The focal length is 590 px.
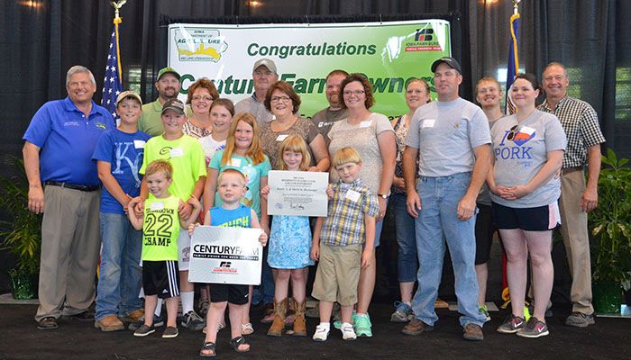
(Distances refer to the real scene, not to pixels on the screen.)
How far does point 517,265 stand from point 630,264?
4.40ft

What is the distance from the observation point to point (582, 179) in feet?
13.5

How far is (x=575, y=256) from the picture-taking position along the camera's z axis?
407 centimetres

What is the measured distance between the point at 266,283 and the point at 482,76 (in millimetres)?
2666

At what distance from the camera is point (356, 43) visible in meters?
5.07

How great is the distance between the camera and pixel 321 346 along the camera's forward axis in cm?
324

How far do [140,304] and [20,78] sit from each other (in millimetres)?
2795

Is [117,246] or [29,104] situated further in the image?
[29,104]

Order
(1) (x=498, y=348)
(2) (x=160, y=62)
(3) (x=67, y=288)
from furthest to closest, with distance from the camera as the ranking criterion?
1. (2) (x=160, y=62)
2. (3) (x=67, y=288)
3. (1) (x=498, y=348)

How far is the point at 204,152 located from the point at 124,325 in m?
1.23

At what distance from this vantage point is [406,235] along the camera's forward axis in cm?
404

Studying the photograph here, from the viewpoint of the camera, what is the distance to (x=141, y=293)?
393 centimetres

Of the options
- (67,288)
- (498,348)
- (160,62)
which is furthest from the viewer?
(160,62)

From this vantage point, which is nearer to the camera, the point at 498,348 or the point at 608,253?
the point at 498,348

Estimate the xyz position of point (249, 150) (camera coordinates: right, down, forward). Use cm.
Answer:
(-40, -18, 353)

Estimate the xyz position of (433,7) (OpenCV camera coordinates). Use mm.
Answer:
(1071, -1571, 5332)

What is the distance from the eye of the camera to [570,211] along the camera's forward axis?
4102 mm

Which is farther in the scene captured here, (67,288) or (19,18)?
(19,18)

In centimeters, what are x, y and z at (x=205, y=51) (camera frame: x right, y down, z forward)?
(-96, -113, 514)

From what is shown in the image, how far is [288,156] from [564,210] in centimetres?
205

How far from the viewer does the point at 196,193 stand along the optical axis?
3605 millimetres

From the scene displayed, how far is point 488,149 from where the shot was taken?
340 cm

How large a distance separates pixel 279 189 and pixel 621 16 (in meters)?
3.57
